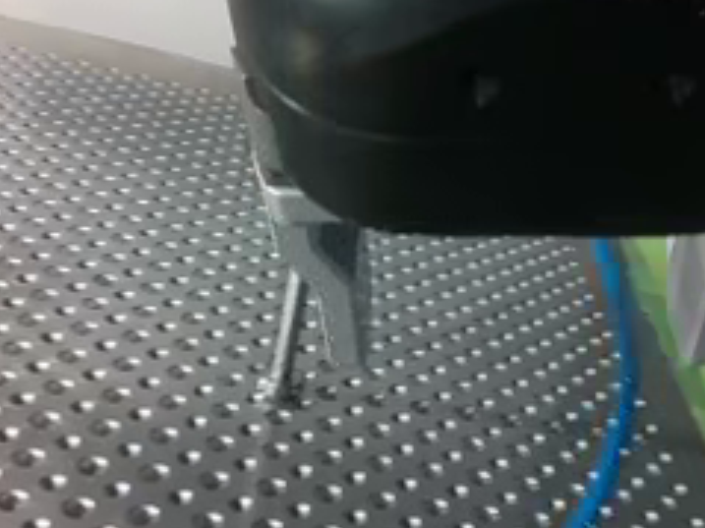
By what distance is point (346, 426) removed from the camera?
36.1 cm

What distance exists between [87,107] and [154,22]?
0.607 m

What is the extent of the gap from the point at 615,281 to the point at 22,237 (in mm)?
327

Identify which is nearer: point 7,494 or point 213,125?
point 7,494

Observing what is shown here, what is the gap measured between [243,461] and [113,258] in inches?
5.88

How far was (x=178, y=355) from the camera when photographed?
380 mm

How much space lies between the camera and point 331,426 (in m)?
0.364

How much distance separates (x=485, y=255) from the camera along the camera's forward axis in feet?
1.738

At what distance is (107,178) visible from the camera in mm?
509

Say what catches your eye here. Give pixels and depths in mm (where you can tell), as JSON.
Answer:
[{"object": "cable", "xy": [615, 432]}, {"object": "thin post", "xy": [290, 340], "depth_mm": 362}]

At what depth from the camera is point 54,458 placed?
316 millimetres

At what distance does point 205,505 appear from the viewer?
0.309m

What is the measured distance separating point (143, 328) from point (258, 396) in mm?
62

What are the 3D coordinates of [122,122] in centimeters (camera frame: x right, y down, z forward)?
(-14.0, -8.6, 57.9)

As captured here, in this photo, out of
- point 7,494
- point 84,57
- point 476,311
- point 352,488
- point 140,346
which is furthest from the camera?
point 84,57

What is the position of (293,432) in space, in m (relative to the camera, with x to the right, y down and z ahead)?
(-0.023, 0.066, 0.352)

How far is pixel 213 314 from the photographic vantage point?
1.375ft

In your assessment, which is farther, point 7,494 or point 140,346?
point 140,346
